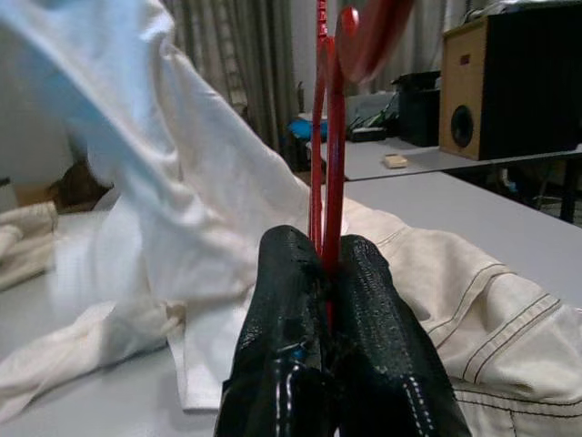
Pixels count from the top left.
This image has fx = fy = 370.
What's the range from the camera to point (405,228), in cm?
Roughly 37.5 cm from the viewpoint.
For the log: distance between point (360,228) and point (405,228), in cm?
6.3 cm or so.
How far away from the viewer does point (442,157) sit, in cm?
Roughly 101.0 cm from the viewpoint.
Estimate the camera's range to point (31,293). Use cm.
Its depth is about 48.0 cm.
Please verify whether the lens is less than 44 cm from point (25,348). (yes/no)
Yes
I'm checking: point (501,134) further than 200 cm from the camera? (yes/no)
No
